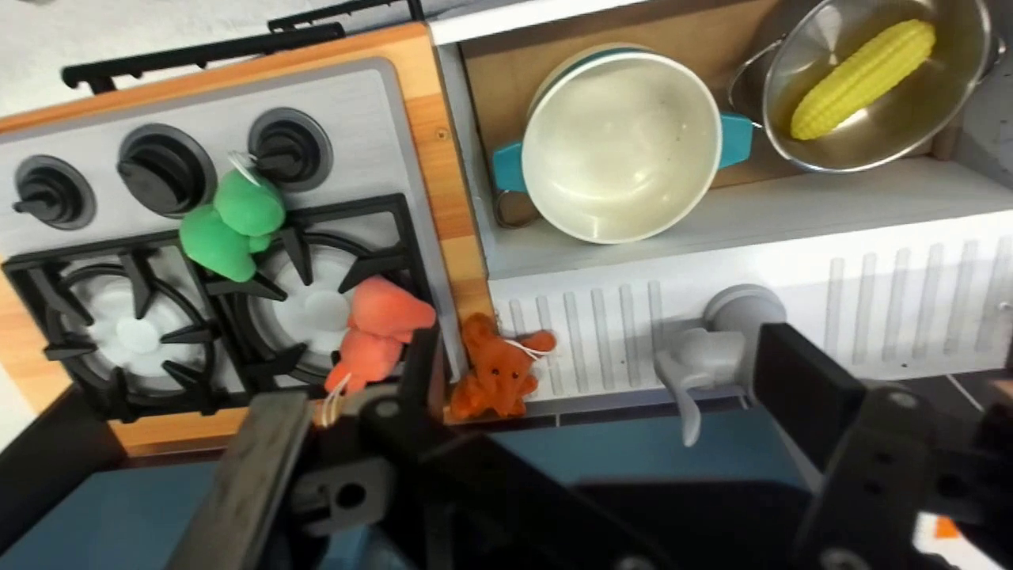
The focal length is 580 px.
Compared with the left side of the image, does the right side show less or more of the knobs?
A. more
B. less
B
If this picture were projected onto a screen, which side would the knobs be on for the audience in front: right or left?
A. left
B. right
A
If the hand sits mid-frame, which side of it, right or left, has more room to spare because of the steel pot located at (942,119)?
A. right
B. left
B
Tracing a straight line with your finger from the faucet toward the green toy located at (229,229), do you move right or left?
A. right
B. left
B
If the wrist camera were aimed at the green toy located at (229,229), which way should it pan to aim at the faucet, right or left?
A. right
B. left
A
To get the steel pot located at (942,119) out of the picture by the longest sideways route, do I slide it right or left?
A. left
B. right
A
